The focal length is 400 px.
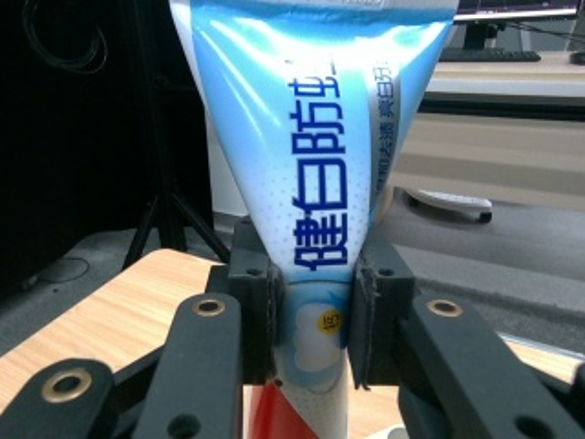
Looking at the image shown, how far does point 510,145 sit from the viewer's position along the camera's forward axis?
132.4cm

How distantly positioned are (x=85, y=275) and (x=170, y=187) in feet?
1.786

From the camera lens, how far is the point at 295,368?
8.9 cm

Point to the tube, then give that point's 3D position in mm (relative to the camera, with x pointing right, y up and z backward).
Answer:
(311,165), at (4, 11, -79)

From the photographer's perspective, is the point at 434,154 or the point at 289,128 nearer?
the point at 289,128

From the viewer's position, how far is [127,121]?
1.530 m

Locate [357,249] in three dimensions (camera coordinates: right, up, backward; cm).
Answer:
(1.3, -0.6, -8.4)

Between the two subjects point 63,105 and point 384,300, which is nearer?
point 384,300

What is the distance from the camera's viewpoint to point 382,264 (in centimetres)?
8.0

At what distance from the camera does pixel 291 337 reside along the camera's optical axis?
87 millimetres

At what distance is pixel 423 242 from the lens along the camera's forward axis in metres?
1.813

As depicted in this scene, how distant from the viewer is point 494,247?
1.762 m

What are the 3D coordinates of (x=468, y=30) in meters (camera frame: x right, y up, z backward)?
(0.737, 0.794, -1.702)

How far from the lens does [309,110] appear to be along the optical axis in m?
0.078

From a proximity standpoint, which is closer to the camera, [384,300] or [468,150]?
[384,300]

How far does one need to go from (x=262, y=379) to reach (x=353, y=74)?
6.5cm

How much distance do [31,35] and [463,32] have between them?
5.444ft

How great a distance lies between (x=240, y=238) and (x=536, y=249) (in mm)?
1954
